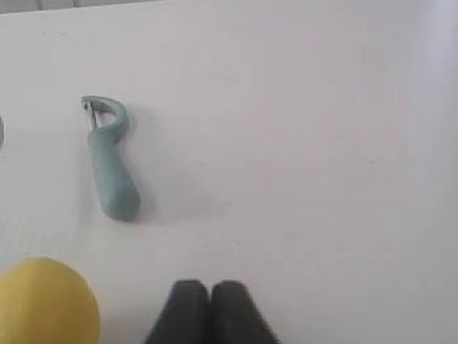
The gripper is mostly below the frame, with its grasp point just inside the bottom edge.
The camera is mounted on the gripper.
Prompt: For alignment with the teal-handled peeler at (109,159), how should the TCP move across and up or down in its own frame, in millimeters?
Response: 61 mm left and 81 mm down.

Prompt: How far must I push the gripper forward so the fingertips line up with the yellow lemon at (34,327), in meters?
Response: Around 0.132 m.

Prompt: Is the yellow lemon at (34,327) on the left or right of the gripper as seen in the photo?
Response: Left.

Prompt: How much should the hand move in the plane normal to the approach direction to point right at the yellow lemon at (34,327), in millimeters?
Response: 71 mm left and 91 mm down.

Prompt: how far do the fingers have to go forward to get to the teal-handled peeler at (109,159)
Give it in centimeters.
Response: Around 31.2 cm.

